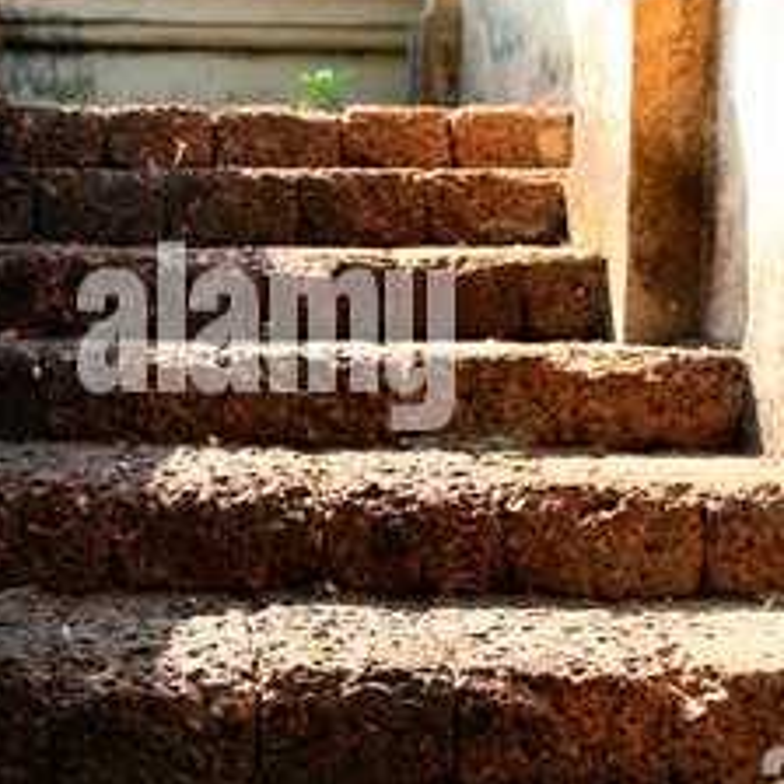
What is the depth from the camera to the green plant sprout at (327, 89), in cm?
697.7
